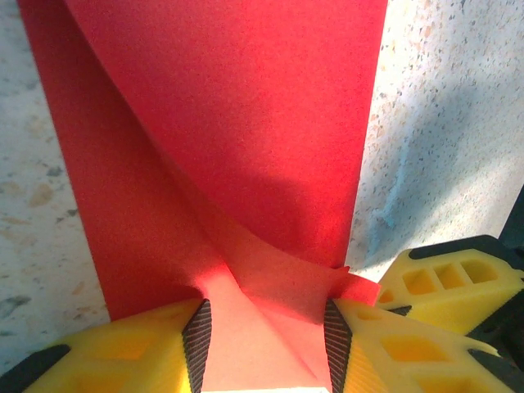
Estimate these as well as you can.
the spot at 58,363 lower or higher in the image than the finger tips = Lower
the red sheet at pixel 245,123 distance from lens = 3.1 in
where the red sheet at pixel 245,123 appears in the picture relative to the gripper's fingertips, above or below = Above
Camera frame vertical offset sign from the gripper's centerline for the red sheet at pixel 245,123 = Up
